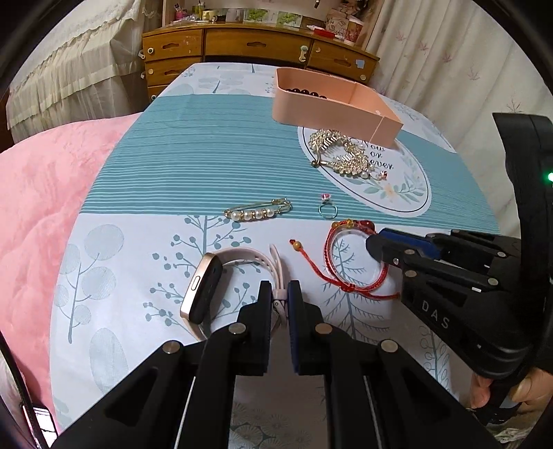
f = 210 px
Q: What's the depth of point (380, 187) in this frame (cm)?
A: Estimated at 21.4 cm.
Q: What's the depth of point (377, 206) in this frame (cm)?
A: Estimated at 19.8 cm.
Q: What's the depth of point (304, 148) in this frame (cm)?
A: Estimated at 22.3 cm.
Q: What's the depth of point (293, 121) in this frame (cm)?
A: Estimated at 24.1 cm.
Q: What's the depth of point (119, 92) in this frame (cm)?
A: Estimated at 69.7 cm.
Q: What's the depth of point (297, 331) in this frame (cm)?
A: Estimated at 8.0 cm.
